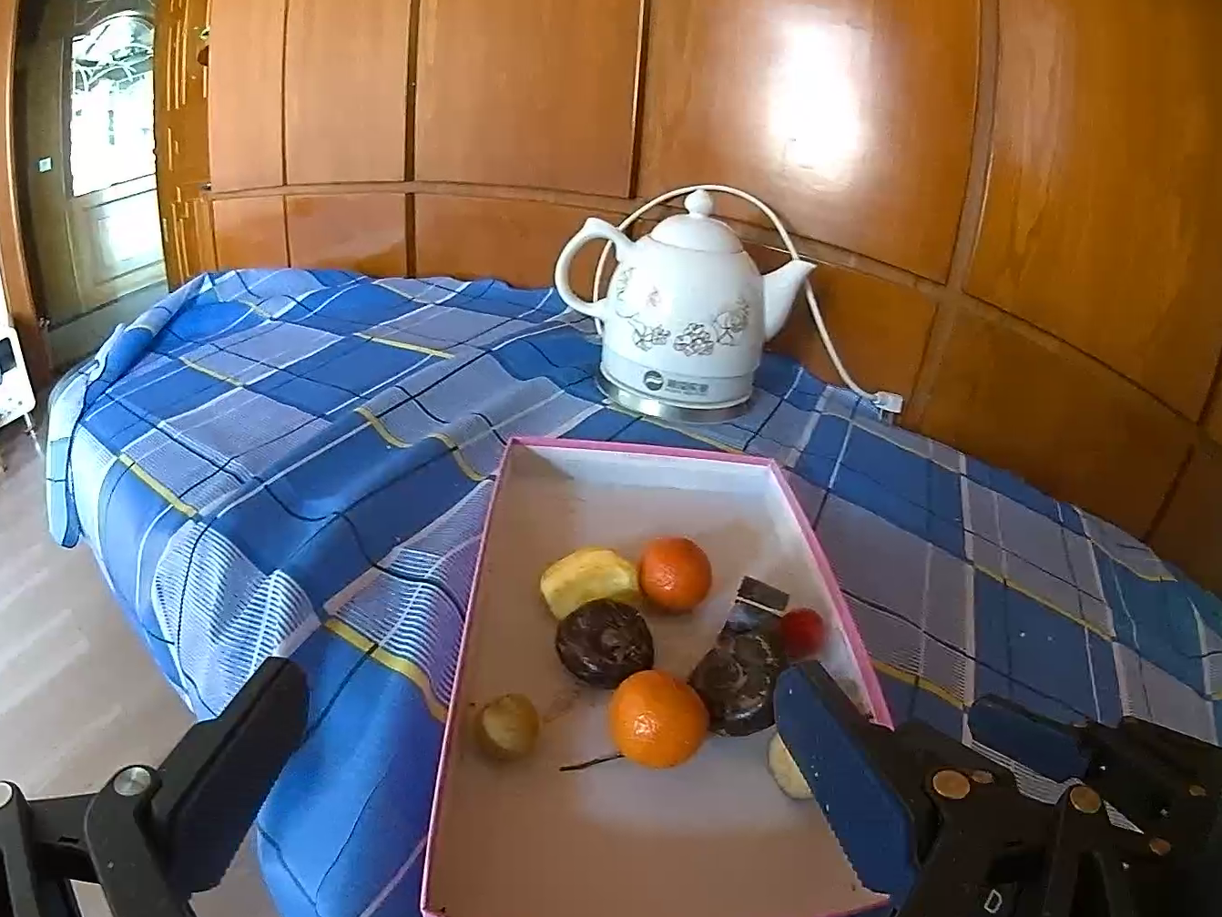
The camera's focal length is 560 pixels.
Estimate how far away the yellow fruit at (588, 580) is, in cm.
27.7
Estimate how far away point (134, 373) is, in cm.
54.5
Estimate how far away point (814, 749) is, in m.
0.08
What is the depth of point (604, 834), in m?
0.19
